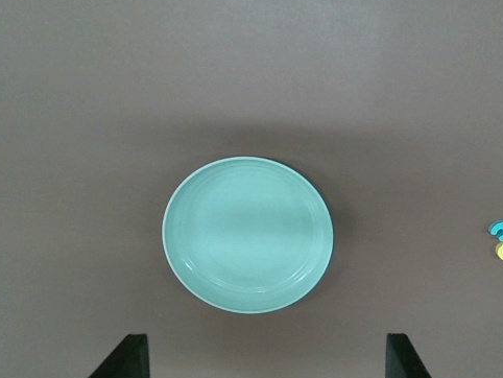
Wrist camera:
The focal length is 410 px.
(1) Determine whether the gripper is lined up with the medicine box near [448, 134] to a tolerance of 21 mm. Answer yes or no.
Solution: No medicine box in view.
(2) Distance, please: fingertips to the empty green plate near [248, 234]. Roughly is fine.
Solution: 327 mm.
